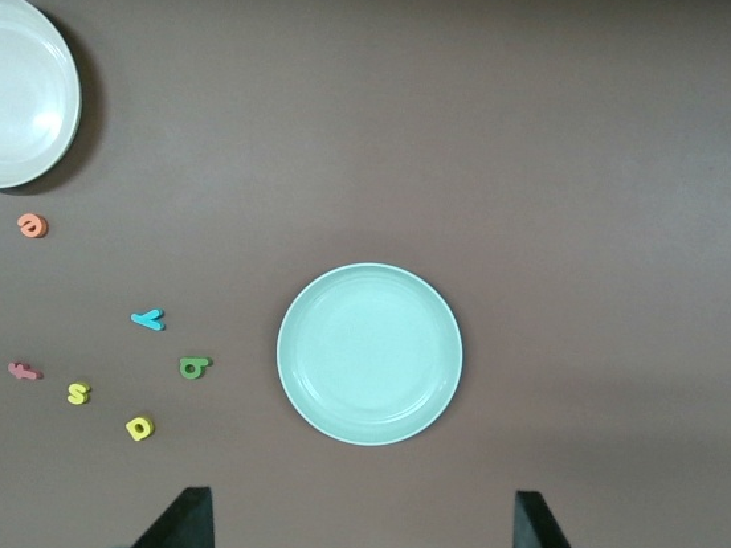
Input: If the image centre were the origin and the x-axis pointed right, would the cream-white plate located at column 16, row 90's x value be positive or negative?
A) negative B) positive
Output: A) negative
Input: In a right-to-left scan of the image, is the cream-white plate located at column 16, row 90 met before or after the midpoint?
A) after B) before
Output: A) after
